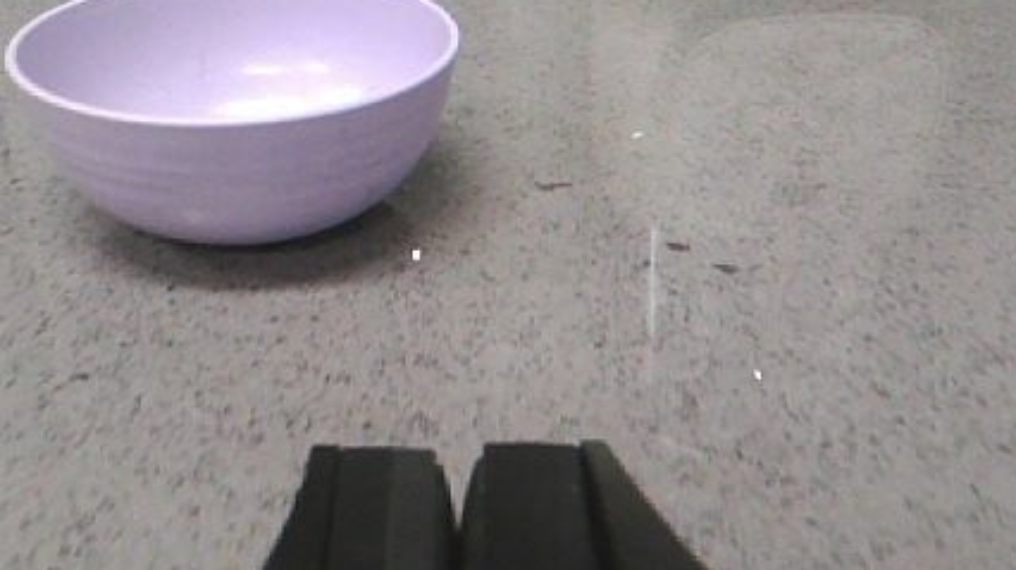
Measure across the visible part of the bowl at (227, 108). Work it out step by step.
Real size ≈ 11.6 cm
Endpoints: (27, 108), (442, 108)
Size in pixels = 442 - 27 = 415 px
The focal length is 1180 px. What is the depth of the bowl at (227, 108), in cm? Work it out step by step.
Depth = focal length · real size / size in pixels = 1180 · 11.6 / 415 = 33.0 cm
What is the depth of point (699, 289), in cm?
34.5
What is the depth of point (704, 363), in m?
0.31
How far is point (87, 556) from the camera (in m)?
0.25
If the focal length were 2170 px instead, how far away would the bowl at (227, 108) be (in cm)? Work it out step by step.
Depth = focal length · real size / size in pixels = 2170 · 11.6 / 415 = 60.7 cm
